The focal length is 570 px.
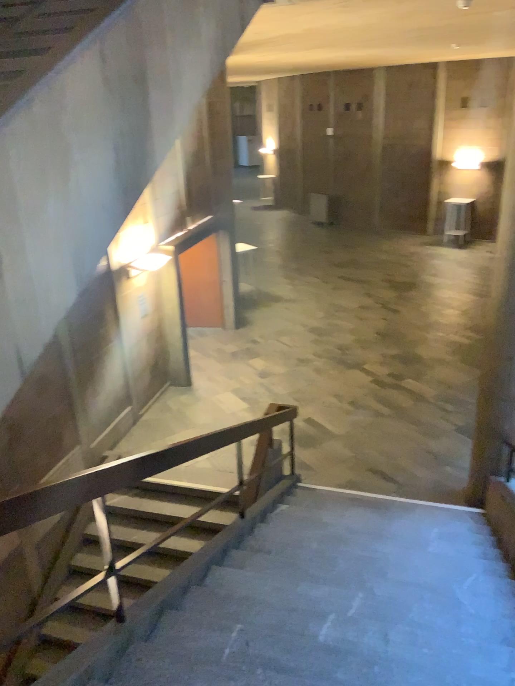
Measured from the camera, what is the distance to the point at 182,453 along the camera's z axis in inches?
117

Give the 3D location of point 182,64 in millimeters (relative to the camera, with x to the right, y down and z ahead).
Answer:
(-413, -1514, 3178)

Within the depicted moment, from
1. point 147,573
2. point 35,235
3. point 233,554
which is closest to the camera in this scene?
point 35,235

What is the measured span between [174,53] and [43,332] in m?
1.80

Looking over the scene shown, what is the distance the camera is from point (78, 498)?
2156 mm

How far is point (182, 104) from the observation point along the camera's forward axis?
128 inches

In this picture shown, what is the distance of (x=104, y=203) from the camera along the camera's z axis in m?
2.60

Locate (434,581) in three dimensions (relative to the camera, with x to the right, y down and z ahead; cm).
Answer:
(114, 157, 364)

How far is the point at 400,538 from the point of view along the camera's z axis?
4.46m

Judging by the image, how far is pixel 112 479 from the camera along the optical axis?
2.45 meters

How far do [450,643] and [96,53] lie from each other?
321 cm

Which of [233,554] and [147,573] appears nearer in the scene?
[147,573]

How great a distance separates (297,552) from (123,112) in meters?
3.00

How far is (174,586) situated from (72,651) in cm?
83

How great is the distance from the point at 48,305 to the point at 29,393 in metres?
0.36

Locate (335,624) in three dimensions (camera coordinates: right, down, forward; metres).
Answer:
(0.41, 1.49, 2.93)

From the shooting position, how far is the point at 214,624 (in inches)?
112

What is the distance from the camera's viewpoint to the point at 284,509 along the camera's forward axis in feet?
16.1

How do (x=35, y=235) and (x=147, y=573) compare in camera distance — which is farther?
(x=147, y=573)

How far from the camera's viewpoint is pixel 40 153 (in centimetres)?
211

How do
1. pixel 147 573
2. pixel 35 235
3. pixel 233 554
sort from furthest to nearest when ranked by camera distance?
pixel 233 554 > pixel 147 573 > pixel 35 235

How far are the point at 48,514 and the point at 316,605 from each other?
5.90ft
